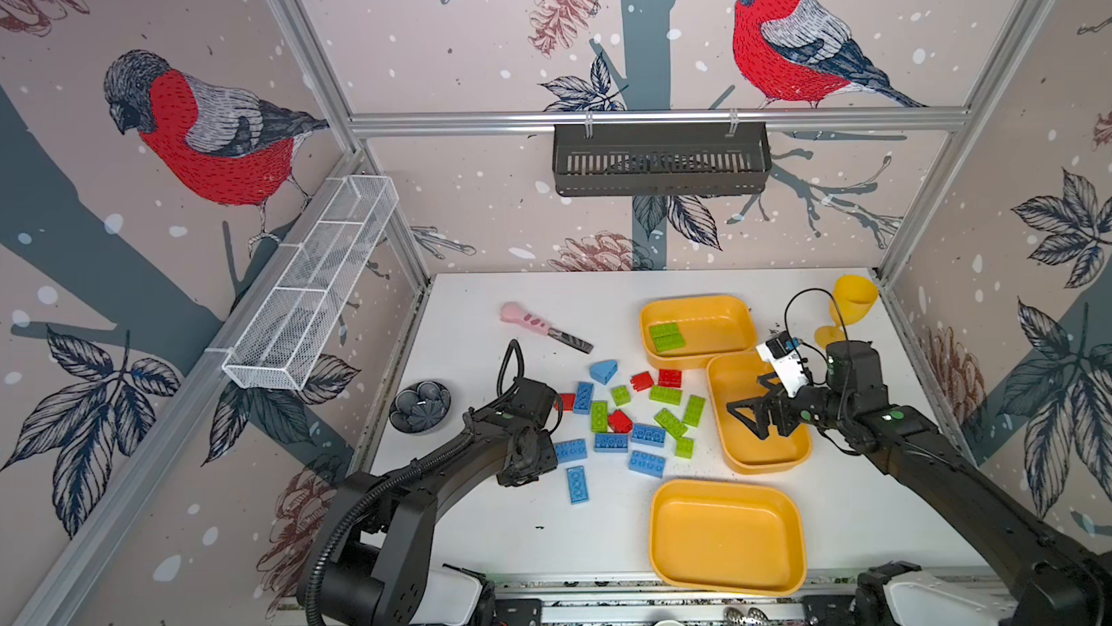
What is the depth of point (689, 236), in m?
1.224
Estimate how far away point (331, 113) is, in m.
0.928
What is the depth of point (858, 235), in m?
1.220
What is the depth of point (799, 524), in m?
0.849
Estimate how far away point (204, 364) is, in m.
0.627
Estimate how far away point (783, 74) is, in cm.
93.2
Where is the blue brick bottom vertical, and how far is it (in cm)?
(577, 479), 89.9 cm
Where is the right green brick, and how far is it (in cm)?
(695, 406), 100.2 cm
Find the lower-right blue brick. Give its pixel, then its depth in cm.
(642, 462), 91.0 cm
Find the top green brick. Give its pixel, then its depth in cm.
(674, 397), 100.7 cm
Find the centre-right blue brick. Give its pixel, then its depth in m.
(642, 434), 0.949 m
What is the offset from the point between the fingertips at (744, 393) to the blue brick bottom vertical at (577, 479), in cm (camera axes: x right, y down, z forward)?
-29.0, 17.0, 7.6
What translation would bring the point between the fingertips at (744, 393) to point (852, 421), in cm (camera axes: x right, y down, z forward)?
9.5, 0.6, -19.3
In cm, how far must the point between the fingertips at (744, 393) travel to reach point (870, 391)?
22.2
